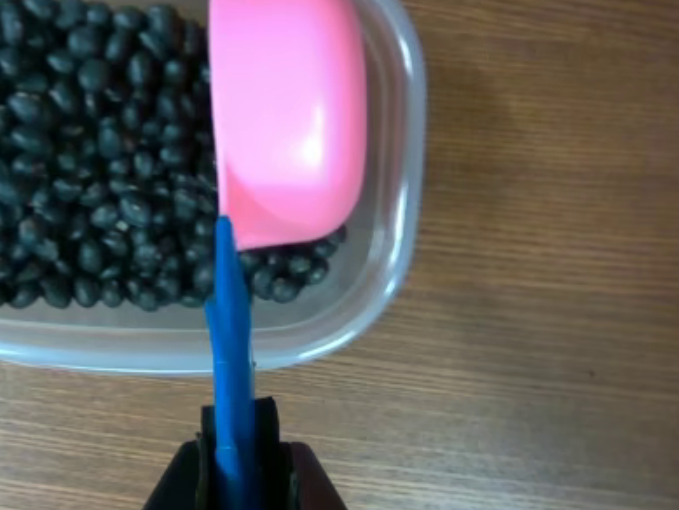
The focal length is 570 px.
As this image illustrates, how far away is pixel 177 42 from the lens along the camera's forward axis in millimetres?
166

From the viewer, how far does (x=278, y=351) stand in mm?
156

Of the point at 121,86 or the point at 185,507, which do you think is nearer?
the point at 185,507

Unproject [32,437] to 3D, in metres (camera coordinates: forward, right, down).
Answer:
(0.213, -0.125, 0.075)

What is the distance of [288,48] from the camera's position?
0.428 feet

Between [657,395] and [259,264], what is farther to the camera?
[657,395]

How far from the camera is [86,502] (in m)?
0.219

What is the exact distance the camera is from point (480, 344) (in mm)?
246

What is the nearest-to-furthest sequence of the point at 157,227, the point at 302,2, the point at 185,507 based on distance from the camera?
1. the point at 185,507
2. the point at 302,2
3. the point at 157,227

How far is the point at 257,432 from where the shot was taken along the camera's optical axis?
3.30 inches

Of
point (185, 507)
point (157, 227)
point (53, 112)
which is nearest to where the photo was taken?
point (185, 507)

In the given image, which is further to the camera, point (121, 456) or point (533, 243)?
point (533, 243)

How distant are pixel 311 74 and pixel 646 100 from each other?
0.179 meters

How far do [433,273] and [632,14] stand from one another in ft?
0.427

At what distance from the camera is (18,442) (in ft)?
0.695

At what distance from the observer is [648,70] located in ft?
0.823

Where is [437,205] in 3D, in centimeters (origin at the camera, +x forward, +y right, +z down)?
(23.8, 3.8, -2.0)

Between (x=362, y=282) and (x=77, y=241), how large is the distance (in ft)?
0.289

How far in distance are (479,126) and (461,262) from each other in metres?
0.055

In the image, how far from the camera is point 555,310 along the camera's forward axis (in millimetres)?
251

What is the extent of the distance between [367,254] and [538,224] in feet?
0.356

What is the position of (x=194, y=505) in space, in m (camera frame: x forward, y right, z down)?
(0.068, -0.018, 0.031)

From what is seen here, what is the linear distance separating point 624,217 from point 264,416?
0.702ft
